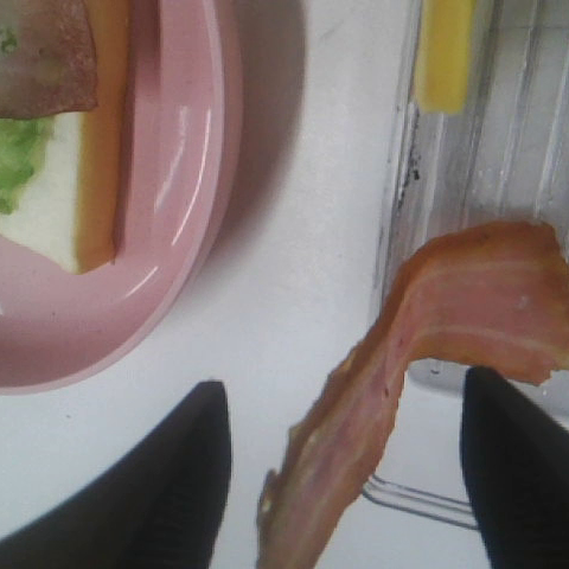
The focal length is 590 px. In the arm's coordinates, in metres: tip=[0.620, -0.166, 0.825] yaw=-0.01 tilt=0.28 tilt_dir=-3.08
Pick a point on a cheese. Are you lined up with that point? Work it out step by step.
Cheese: pixel (445, 52)
Where the gripper would land: (335, 417)
Error right in the image ≈ 0.016 m
Error up in the image ≈ 0.070 m
Image right, in the arm's axes = (cos(yaw), sin(yaw)) = (cos(-0.01), sin(-0.01)) = (1.000, -0.010)
Image up, in the arm's axes = (-sin(yaw), cos(yaw)) = (0.010, 1.000)
Move = error right × image right + error up × image up = 0.016 × (1.000, -0.010) + 0.070 × (0.010, 1.000) = (0.017, 0.070) m
New position = tip + move = (0.620, -0.166) + (0.017, 0.070) = (0.637, -0.096) m
Length of the move = √(0.017² + 0.070²) = 0.072 m
Lined up (within 0.02 m)? 0.072 ≥ 0.02, so no
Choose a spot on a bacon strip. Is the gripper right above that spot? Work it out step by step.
Bacon strip: pixel (477, 320)
Where the gripper would land: (335, 417)
Error right in the image ≈ 0.026 m
Error up in the image ≈ -0.006 m, after correcting for the viewing angle (in raw pixels, the point is above the landing spot)
Image right, in the arm's axes = (cos(yaw), sin(yaw)) = (cos(-0.01), sin(-0.01)) = (1.000, -0.010)
Image up, in the arm's axes = (-sin(yaw), cos(yaw)) = (0.010, 1.000)
Move = error right × image right + error up × image up = 0.026 × (1.000, -0.010) + (-0.006) × (0.010, 1.000) = (0.026, -0.006) m
New position = tip + move = (0.620, -0.166) + (0.026, -0.006) = (0.646, -0.172) m
Length of the move = √(0.026² + (-0.006)²) = 0.027 m
Lined up (within 0.02 m)? 0.027 ≥ 0.02, so no
